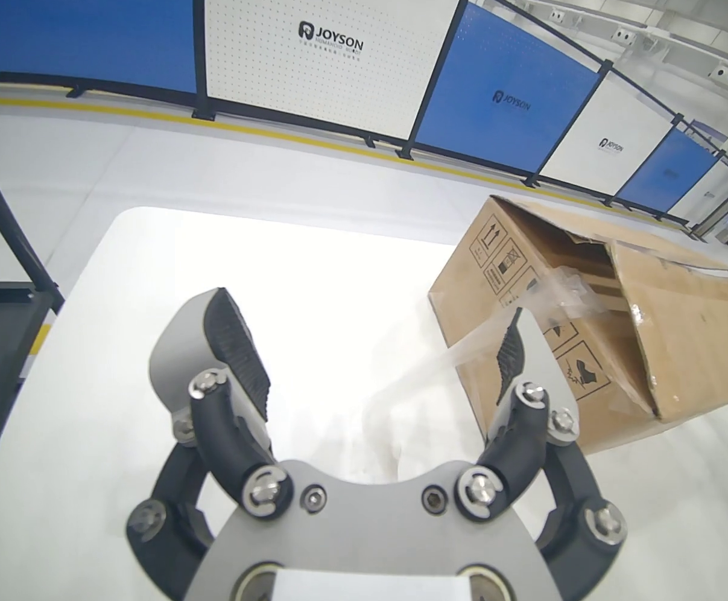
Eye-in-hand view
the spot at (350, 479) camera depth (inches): 9.4
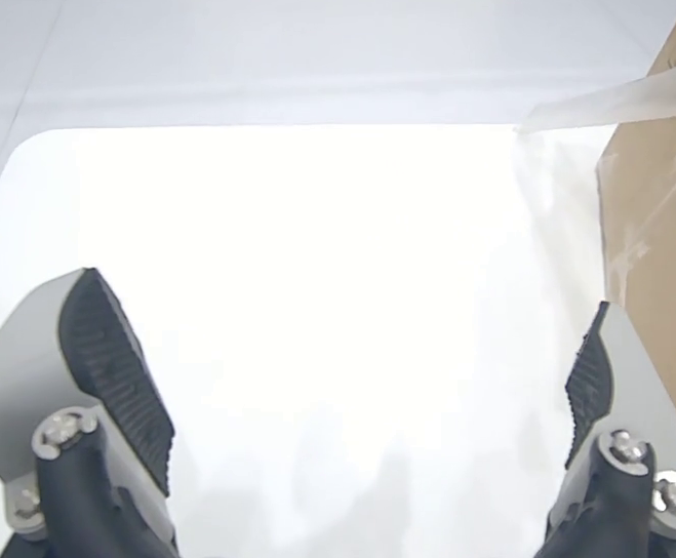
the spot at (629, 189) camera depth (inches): 12.1
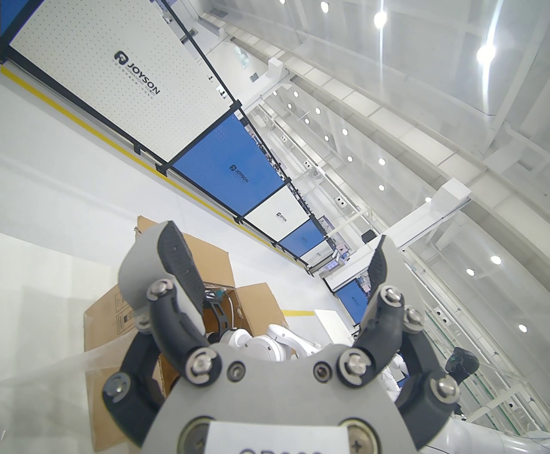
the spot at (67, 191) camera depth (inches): 44.3
